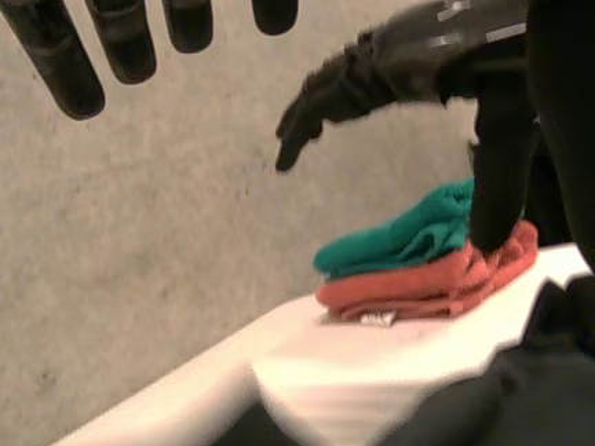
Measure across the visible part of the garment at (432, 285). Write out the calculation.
Physical size ≈ 24.3 cm
Edge pixels: (338, 316), (535, 253)
Apparent size = √((535 - 338)² + (316 - 253)²) = 207 px
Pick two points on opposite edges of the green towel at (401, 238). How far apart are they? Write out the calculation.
Physical size ≈ 5.5 cm
Edge pixels: (392, 219), (415, 265)
Apparent size = √((415 - 392)² + (265 - 219)²) = 51 px
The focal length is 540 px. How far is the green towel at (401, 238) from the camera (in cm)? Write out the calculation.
Depth = focal length × physical size / apparent size = 540 × 5.5 / 51 = 58.2 cm
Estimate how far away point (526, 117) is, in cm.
25.1
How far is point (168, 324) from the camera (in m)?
0.79
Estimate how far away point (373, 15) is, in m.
1.43
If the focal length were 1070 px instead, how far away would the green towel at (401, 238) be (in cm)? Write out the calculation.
Depth = focal length × physical size / apparent size = 1070 × 5.5 / 51 = 115.4 cm
